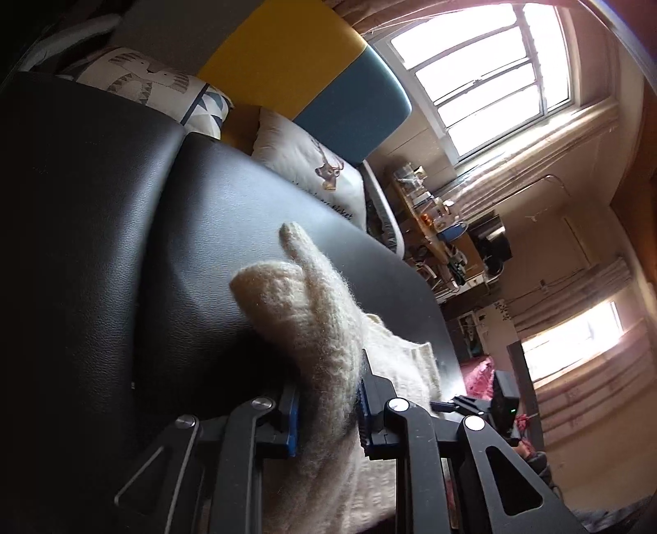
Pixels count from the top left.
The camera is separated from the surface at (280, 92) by 24 inches.
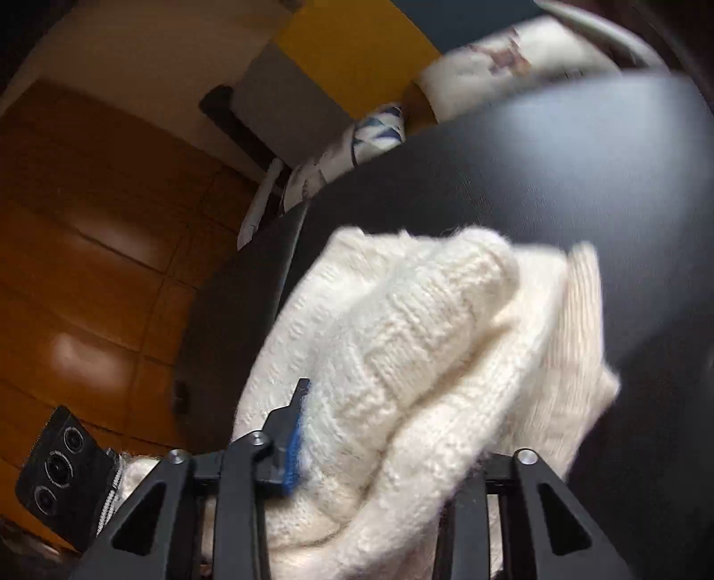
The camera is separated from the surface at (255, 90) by 26 inches.
